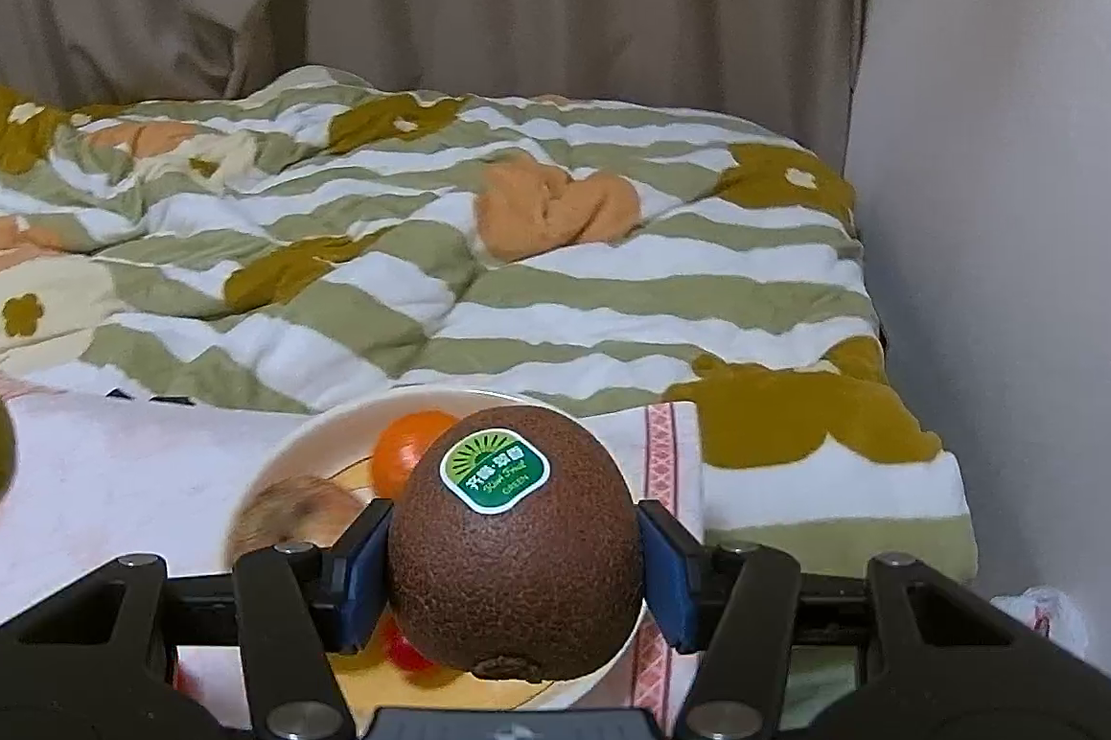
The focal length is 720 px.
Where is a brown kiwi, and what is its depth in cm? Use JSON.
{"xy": [530, 591], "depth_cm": 10.8}
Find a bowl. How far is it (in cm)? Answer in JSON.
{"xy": [334, 444], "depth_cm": 37.2}
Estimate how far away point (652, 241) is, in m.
0.873
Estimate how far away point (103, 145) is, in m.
1.056
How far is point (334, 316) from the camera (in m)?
0.722
